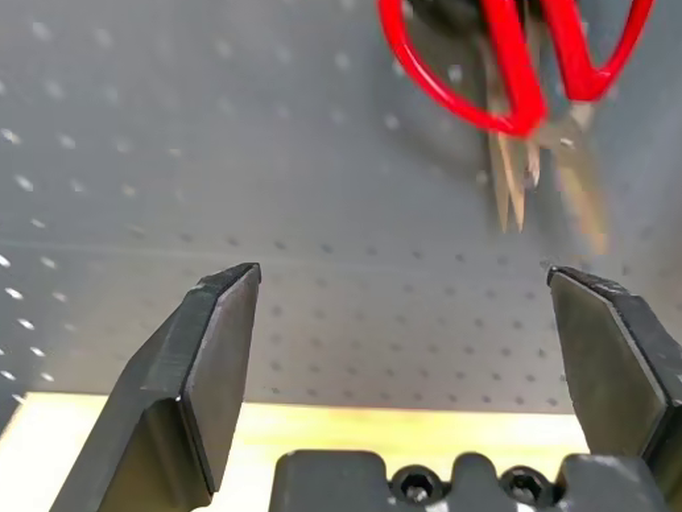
The estimated depth of the surface at (314,289) from the camera is 292 millimetres.
The surface at (602,238) appears at a camera distance of 273 millimetres.
Comparing how far the surface at (160,413) and the surface at (98,160) are from the camera, the farther is the surface at (98,160).
The surface at (356,132) has a depth from the camera of 235 millimetres.
The estimated depth of the surface at (82,259) from the camera is 277 millimetres.
By my estimate, the surface at (578,176) is 250 millimetres from the camera.
